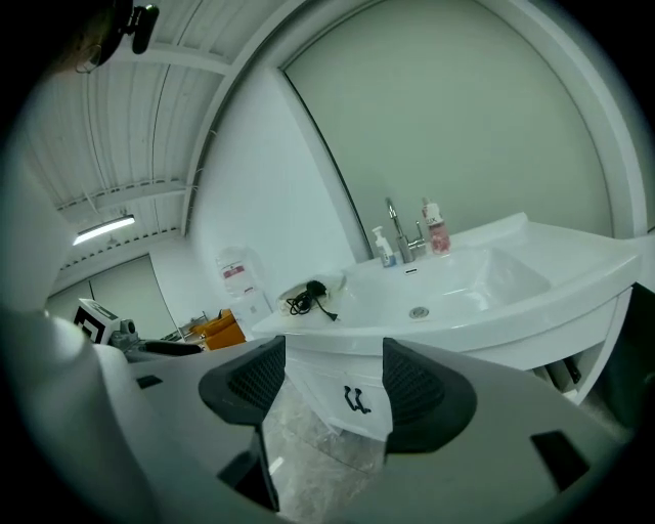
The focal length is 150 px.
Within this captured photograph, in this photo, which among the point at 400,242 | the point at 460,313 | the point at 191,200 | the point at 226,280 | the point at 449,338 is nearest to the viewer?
the point at 449,338

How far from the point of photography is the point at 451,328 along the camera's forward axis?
166 mm

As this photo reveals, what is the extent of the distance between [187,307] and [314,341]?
4.311m

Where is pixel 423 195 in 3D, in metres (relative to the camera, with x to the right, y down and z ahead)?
(0.464, -0.325, 0.654)

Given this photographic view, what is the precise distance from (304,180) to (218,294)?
116.40 inches

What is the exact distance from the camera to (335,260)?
2.775 feet

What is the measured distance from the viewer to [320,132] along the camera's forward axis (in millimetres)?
837

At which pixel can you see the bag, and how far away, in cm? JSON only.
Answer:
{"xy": [330, 289], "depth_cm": 55.9}

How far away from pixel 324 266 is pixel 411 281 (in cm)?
49.7

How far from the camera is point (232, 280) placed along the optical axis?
1.317m

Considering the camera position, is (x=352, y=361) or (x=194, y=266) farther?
(x=194, y=266)

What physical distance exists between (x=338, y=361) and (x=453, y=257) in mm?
491

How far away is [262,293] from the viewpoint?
4.758 feet

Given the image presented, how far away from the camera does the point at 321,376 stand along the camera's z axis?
0.407 m

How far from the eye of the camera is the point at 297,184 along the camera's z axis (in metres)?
0.845

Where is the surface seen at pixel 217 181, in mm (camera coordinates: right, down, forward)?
(-1301, -946, 1462)

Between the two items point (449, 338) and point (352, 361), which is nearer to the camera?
point (449, 338)

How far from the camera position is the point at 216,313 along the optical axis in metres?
3.278
